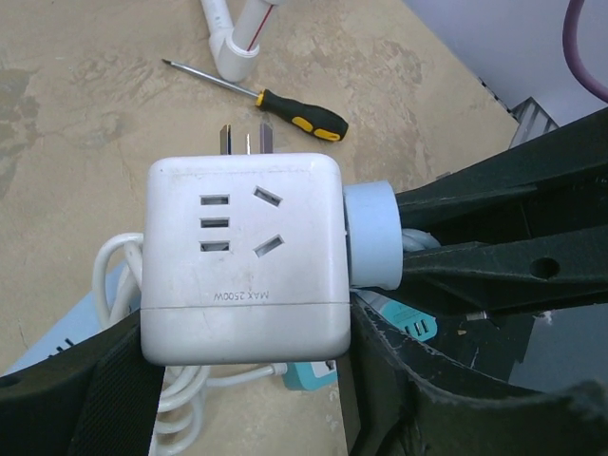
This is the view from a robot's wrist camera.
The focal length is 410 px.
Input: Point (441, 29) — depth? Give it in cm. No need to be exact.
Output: About 66 centimetres.
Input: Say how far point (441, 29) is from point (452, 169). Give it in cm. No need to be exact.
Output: About 27 centimetres.
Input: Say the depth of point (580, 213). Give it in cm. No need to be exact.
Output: About 17 centimetres.
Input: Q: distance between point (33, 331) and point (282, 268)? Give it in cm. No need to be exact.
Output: About 26 centimetres.
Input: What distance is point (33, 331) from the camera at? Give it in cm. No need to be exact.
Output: About 27 centimetres.
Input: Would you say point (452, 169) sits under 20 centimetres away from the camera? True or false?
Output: False.
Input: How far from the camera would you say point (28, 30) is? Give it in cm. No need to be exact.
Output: About 34 centimetres.
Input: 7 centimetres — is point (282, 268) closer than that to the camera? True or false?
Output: False.
